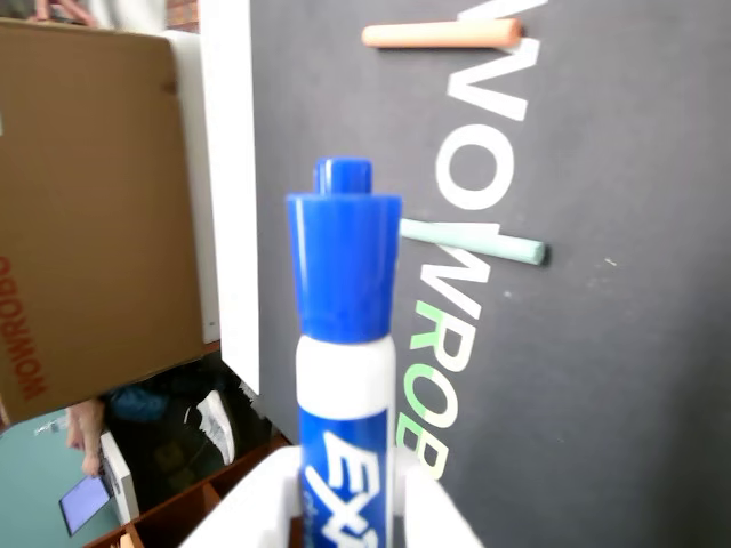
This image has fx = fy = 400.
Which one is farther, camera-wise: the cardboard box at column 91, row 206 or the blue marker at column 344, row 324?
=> The cardboard box.
